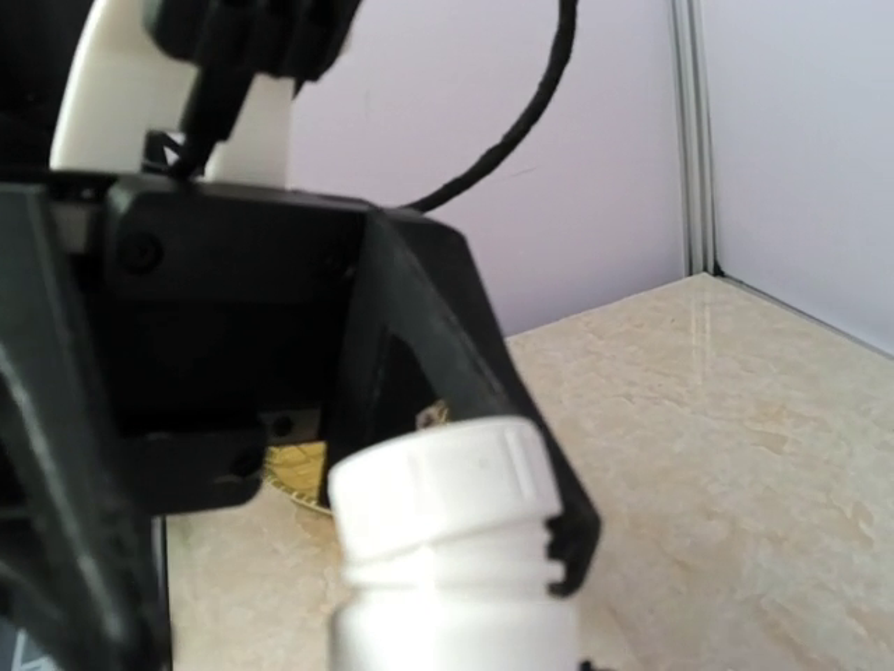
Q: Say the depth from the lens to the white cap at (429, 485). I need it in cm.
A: 8.0 cm
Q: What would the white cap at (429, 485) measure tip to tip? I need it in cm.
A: 2.8 cm
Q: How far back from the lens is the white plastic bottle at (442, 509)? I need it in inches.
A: 3.1 in
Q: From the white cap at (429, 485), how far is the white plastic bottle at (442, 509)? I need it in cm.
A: 0.3 cm
